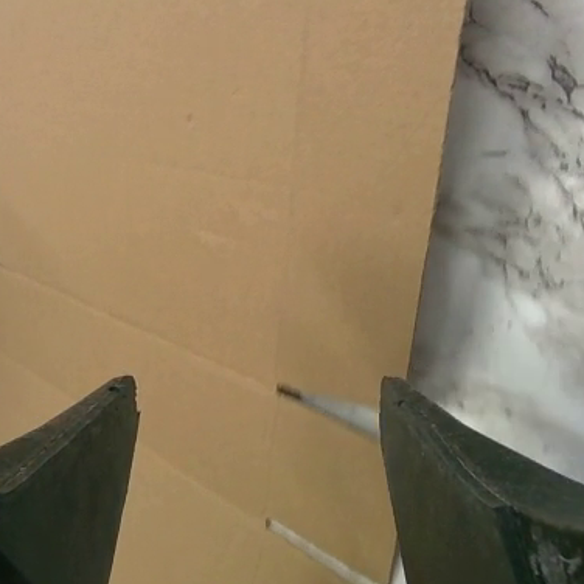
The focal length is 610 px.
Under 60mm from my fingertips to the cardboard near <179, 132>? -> nope
